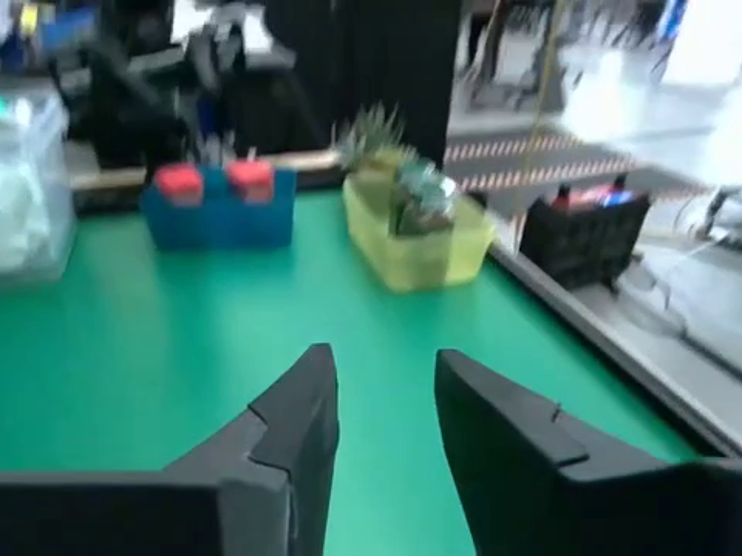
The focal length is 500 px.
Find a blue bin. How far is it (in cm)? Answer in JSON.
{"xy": [221, 220], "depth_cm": 60.3}
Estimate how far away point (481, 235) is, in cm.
53.5
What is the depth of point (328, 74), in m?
2.124
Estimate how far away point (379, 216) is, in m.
0.674
